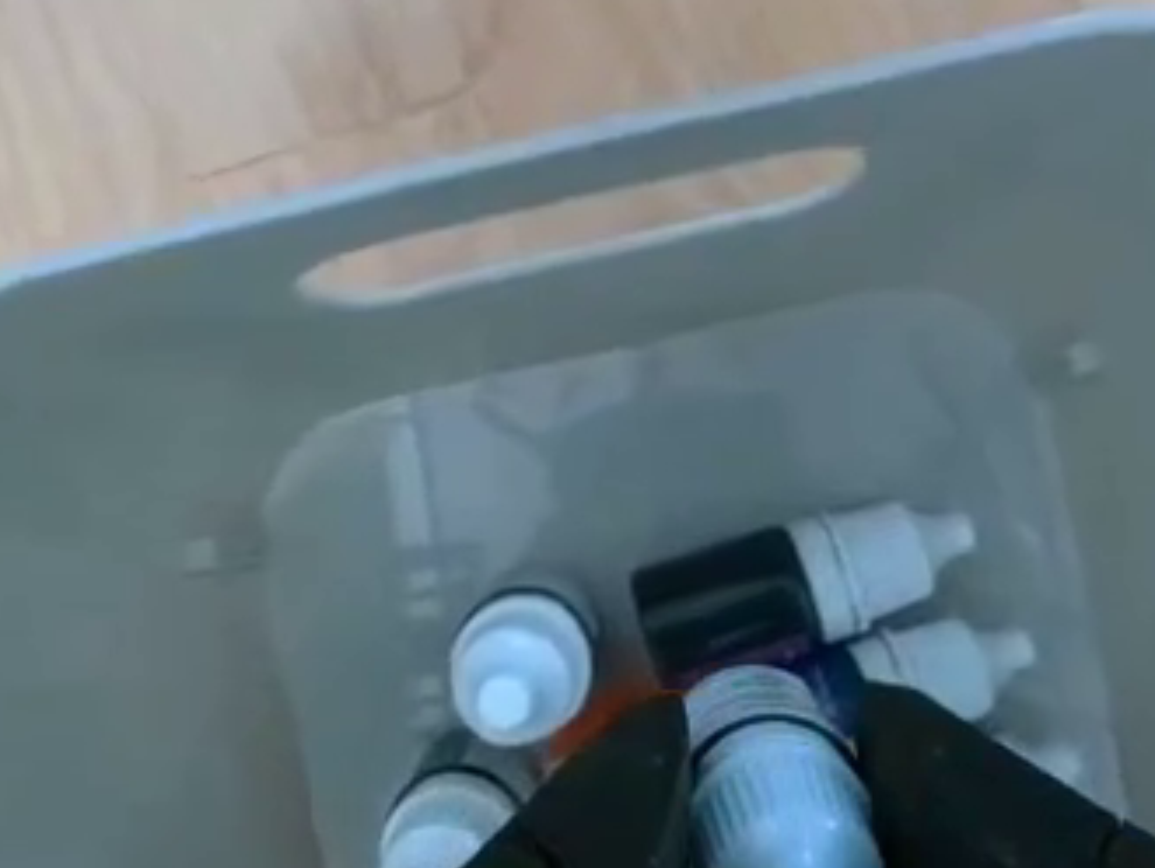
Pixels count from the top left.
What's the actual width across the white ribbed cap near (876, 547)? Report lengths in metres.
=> 0.013
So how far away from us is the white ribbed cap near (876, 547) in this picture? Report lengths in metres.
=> 0.145
